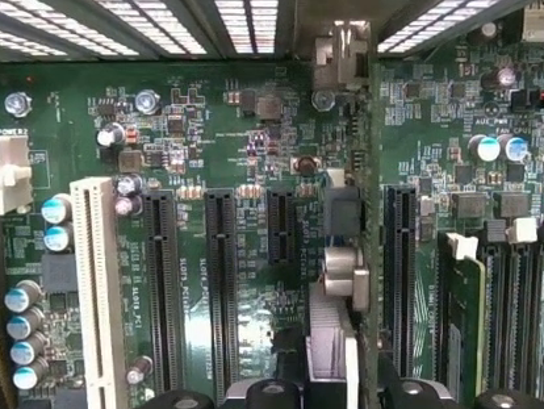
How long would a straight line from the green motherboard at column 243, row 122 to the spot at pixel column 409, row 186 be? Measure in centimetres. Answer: It comes to 6.0cm.
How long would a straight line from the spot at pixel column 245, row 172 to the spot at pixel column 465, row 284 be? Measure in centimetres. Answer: It comes to 8.1cm.
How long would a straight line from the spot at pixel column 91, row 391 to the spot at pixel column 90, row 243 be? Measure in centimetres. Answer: It comes to 4.9cm.
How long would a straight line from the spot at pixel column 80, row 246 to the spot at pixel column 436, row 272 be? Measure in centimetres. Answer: It comes to 12.2cm.
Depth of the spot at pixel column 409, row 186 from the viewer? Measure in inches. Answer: 6.9in or so.
